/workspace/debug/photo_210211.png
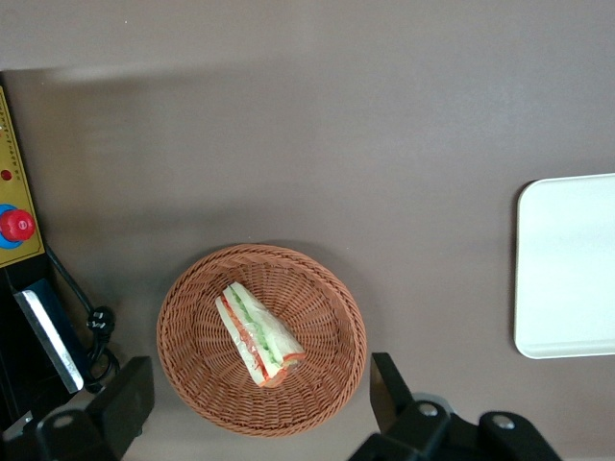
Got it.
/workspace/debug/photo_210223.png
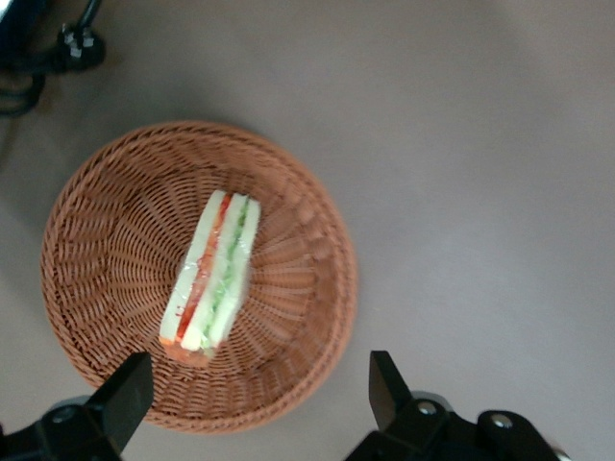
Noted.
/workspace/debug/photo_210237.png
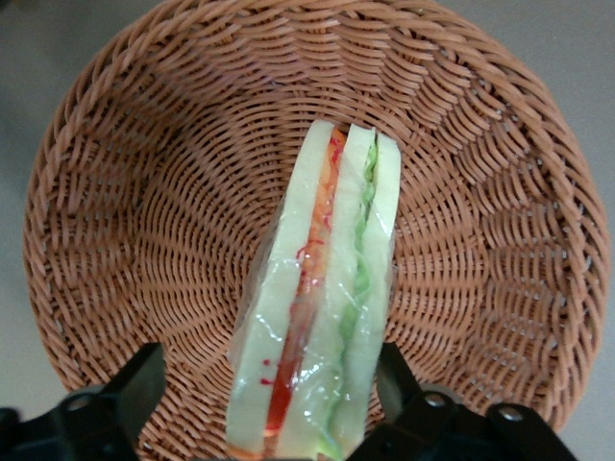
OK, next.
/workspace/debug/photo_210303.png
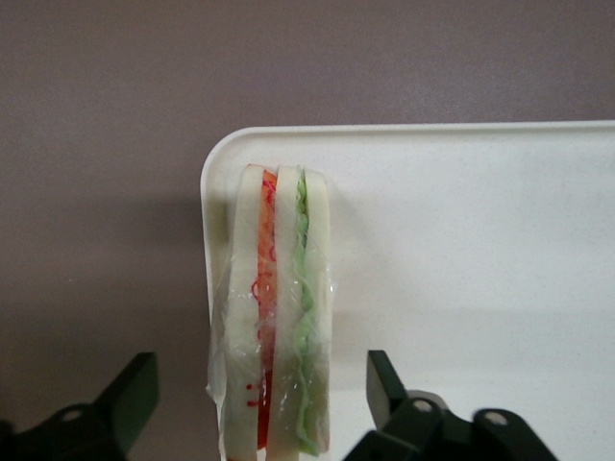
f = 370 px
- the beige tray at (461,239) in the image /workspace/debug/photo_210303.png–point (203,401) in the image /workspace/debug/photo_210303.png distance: 20.7 centimetres.
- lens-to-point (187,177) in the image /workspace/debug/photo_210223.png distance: 37.0 centimetres.
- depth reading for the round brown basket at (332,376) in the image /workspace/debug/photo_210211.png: 55.9 centimetres.
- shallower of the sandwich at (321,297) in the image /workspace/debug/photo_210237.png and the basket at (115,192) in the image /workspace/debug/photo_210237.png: The sandwich.
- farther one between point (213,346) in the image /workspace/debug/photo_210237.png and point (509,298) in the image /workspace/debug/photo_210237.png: Point (213,346) in the image /workspace/debug/photo_210237.png.
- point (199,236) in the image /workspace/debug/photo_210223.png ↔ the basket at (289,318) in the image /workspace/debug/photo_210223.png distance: 13.1 centimetres.
